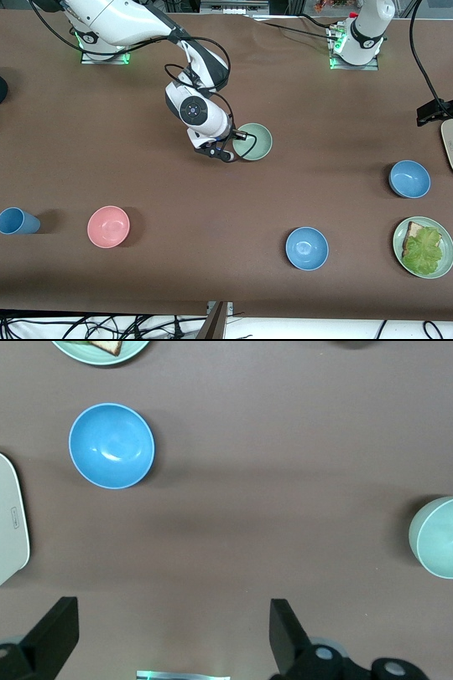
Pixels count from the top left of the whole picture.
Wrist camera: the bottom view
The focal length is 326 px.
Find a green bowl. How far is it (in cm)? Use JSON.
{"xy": [439, 537], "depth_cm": 56.0}
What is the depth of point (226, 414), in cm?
53.9
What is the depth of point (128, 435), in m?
0.548
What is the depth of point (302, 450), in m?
0.548
